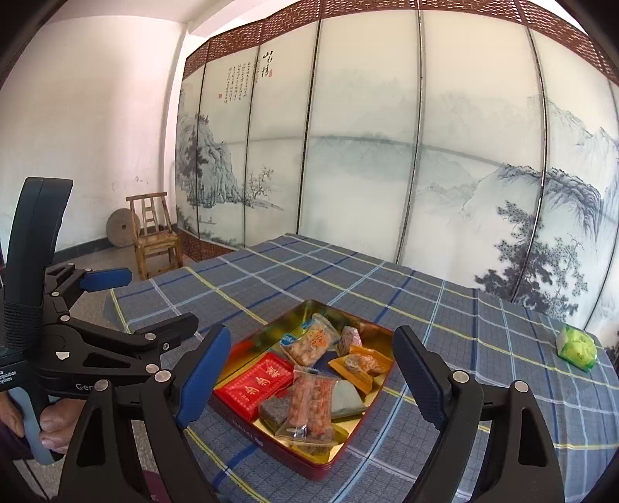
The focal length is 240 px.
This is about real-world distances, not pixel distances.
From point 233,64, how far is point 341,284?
158.3 centimetres

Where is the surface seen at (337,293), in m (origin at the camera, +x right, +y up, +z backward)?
(0.062, -0.070, -0.536)

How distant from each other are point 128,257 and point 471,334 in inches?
110.60

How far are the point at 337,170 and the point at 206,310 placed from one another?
0.77m

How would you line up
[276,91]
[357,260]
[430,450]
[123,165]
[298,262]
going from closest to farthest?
[430,450] → [298,262] → [357,260] → [276,91] → [123,165]

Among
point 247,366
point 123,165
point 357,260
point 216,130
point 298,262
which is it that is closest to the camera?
point 247,366

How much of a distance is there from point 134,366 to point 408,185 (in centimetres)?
90.0

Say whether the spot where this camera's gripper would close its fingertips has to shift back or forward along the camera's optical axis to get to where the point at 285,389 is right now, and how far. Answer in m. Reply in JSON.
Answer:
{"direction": "forward", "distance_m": 0.119}

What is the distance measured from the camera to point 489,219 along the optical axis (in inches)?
25.15

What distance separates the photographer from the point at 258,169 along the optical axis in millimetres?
1255

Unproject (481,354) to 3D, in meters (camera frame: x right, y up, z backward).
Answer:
(0.328, -0.176, -0.345)

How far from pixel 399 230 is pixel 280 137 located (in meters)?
0.74

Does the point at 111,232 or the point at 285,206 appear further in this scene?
the point at 111,232

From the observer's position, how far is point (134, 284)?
45.2cm

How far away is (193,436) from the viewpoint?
0.19 metres

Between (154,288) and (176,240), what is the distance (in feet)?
5.07

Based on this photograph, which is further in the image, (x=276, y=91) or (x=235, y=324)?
(x=276, y=91)

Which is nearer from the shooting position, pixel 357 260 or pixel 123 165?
pixel 357 260

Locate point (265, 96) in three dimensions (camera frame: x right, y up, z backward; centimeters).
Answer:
(-25.2, 92.9, -107.7)

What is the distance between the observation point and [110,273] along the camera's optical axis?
0.531 ft

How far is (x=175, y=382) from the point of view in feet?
0.23

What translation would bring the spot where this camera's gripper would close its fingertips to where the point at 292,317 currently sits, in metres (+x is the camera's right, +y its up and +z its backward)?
(-0.030, -0.053, -0.250)

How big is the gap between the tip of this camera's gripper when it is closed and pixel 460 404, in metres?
0.09

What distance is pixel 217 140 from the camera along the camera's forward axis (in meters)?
1.36

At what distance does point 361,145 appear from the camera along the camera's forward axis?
84.9 centimetres

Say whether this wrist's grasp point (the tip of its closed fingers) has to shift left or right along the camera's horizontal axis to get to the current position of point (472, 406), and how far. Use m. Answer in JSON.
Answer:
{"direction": "right", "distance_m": 0.053}

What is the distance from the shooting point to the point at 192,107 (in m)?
1.39
